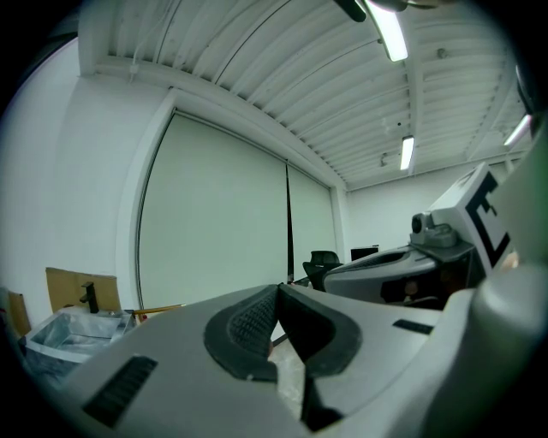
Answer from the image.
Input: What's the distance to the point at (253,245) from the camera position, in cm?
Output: 141.8cm
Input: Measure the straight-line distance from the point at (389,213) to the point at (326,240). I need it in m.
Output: 2.296m
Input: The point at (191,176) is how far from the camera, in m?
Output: 1.052m
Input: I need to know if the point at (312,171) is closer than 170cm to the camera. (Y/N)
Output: N
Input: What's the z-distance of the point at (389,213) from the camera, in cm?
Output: 302.0cm
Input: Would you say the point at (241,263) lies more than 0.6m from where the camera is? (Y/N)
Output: Y
